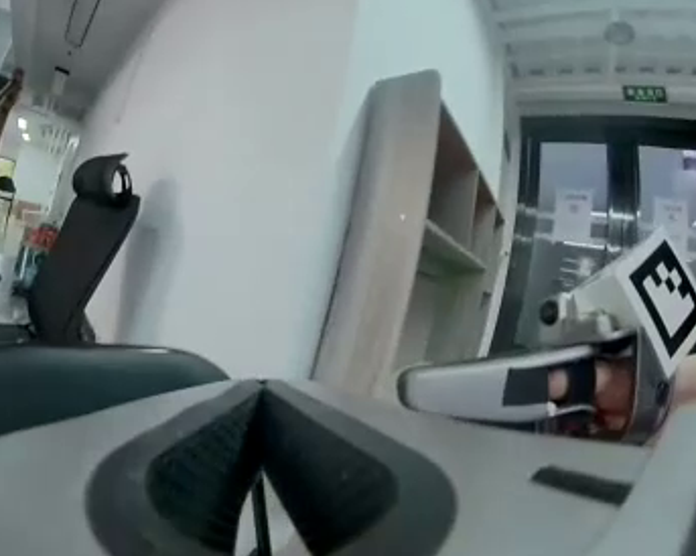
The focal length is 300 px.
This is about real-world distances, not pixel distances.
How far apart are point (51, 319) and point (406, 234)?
0.95m

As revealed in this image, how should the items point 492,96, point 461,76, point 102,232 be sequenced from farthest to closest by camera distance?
1. point 492,96
2. point 461,76
3. point 102,232

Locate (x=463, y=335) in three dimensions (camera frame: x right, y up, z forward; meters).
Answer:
(0.372, -0.187, 1.010)

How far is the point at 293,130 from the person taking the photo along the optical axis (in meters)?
0.53

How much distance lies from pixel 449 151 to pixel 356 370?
50.0 centimetres

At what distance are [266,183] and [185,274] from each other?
1.118 feet

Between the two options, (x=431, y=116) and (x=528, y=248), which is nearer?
(x=431, y=116)

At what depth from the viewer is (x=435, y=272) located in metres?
0.96

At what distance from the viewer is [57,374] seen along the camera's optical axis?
0.760 feet

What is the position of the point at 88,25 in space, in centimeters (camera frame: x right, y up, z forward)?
(-209.7, 218.0, 143.1)

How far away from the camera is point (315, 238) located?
49.2cm

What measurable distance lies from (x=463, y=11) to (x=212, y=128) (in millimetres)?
1142

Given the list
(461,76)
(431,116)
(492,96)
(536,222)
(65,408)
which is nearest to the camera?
(65,408)

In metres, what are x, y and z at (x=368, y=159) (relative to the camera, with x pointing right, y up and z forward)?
(0.042, 0.209, 0.529)

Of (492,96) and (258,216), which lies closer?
(258,216)

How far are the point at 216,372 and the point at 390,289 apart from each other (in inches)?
11.46

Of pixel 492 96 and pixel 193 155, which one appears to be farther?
pixel 492 96

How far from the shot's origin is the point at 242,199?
59.5 cm

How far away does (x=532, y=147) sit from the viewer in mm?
2661

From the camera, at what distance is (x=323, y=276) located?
0.52m

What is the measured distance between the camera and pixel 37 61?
6.686 ft

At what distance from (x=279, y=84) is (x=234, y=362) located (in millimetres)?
592

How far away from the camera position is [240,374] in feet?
1.81
